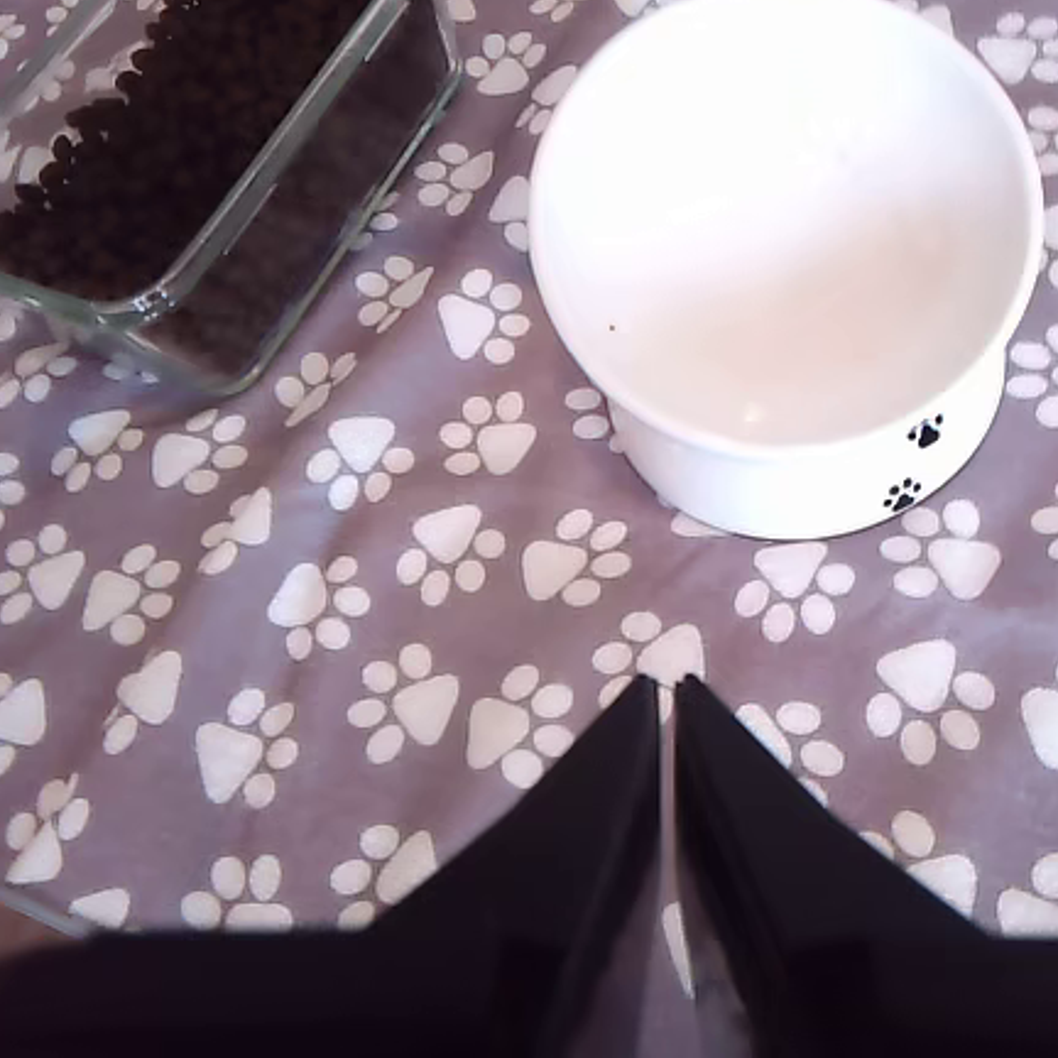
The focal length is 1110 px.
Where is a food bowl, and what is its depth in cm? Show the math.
Location: (787, 211)
Endpoints: (668, 8), (935, 488)
Size in pixels = sqrt((935 - 668)^2 + (488 - 8)^2) = 549 px
True size ≈ 15.0 cm
Depth = focal length * true size / size in pixels = 1110 * 15.0 / 549 = 30.3 cm
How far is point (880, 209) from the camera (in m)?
0.32
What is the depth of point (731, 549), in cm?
32.2
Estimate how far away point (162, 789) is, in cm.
31.5
